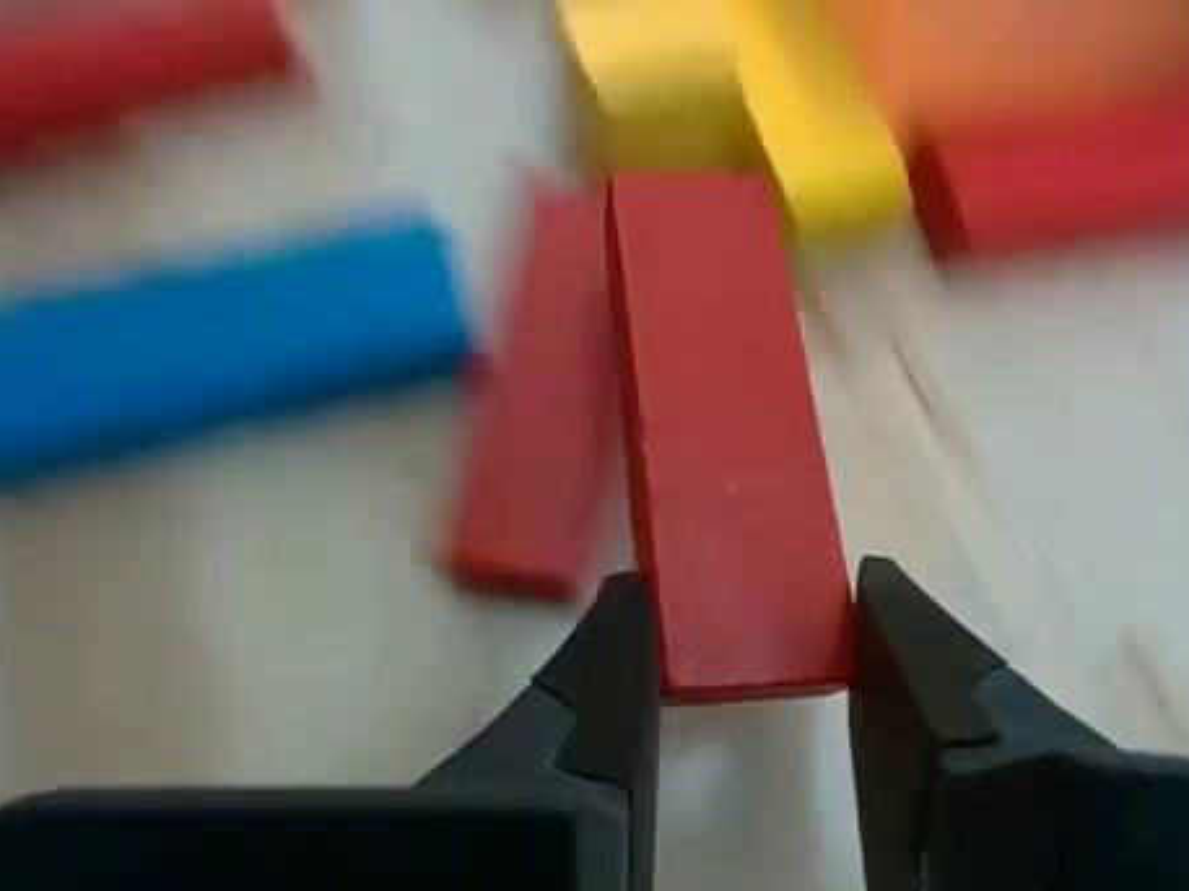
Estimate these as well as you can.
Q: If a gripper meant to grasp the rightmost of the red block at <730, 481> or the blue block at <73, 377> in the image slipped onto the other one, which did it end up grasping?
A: the blue block
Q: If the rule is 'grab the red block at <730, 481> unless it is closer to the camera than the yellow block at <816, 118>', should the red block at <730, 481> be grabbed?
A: no
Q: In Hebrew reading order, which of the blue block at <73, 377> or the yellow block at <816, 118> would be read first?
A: the yellow block
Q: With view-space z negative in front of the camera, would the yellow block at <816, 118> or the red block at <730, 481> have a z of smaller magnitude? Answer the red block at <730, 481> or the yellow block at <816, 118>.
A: the red block
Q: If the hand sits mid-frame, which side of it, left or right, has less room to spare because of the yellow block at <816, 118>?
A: right
